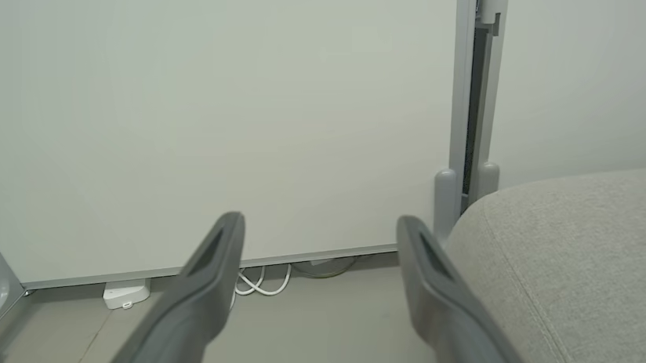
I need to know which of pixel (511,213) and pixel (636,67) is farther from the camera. pixel (636,67)
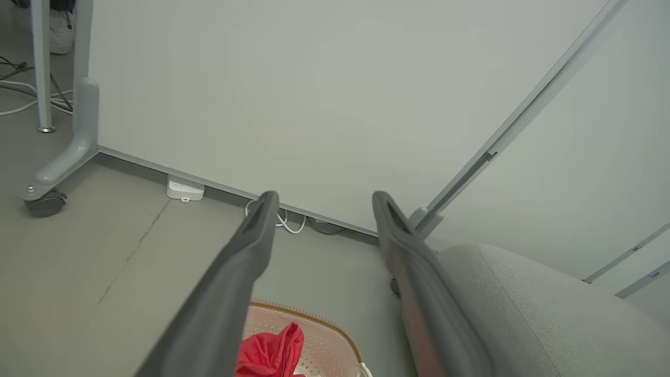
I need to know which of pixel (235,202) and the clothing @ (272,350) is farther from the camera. pixel (235,202)
